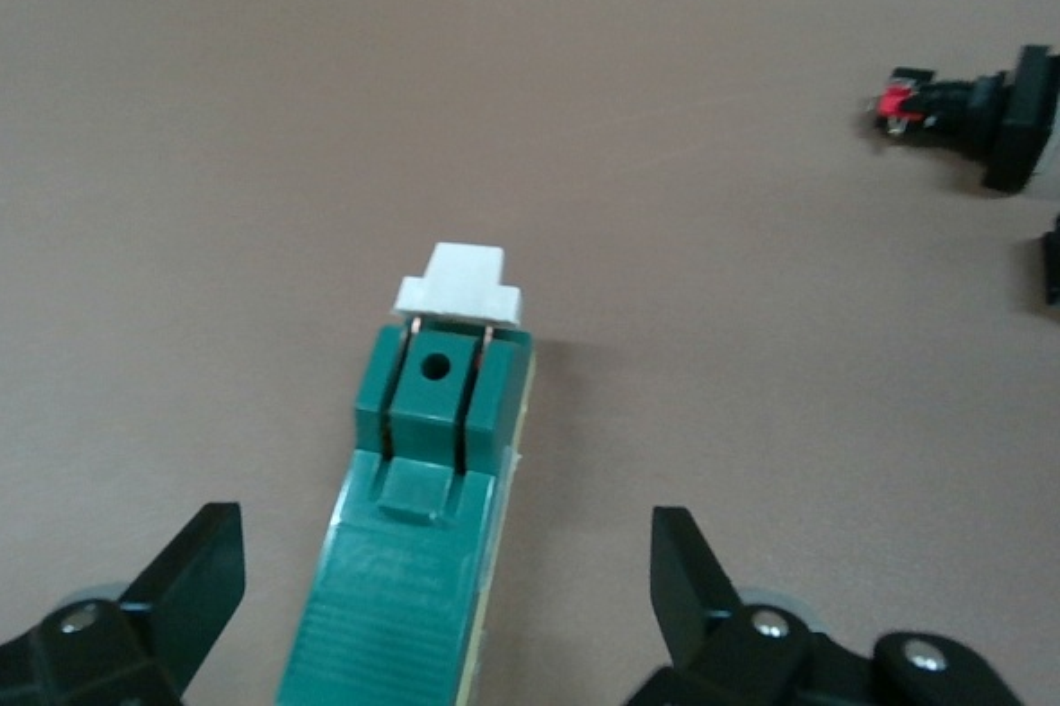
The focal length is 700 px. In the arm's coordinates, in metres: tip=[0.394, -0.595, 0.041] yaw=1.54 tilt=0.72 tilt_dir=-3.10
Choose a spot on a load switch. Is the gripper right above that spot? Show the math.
Load switch: at (424, 563)
Going straight down, the gripper lands at: (457, 568)
Error right in the image ≈ -0.009 m
Error up in the image ≈ 0.003 m
Image right, in the arm's axes = (cos(yaw), sin(yaw)) = (cos(1.54), sin(1.54)) = (0.031, 1.000)
Image up, in the arm's axes = (-sin(yaw), cos(yaw)) = (-1.000, 0.031)
Move = error right × image right + error up × image up = -0.009 × (0.031, 1.000) + 0.003 × (-1.000, 0.031) = (-0.003, -0.009) m
Target = tip + move = (0.394, -0.595) + (-0.003, -0.009) = (0.391, -0.604) m
Length of the move = √((-0.003)² + (-0.009)²) = 0.009 m
Lined up (within 0.02 m)? 0.009 < 0.02, so yes
